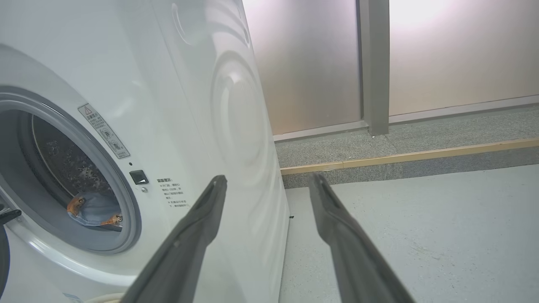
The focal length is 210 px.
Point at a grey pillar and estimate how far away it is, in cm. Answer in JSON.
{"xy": [371, 16], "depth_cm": 86.7}
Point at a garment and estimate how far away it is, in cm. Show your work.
Pixel: (94, 209)
Opposite edges: (94, 226), (95, 192)
Size in the image = √((95 - 94)² + (226 - 192)²) = 34 px
Actual size ≈ 8.2 cm
Distance from the camera = focal length · actual size / size in the image = 210 · 8.2 / 34 = 50.6 cm
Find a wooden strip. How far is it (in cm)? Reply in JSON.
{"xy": [449, 152], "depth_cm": 83.2}
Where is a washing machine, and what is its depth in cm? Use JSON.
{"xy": [133, 114], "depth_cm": 23.7}
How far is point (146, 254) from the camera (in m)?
0.39
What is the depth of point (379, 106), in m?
1.01
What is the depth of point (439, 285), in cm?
49.4
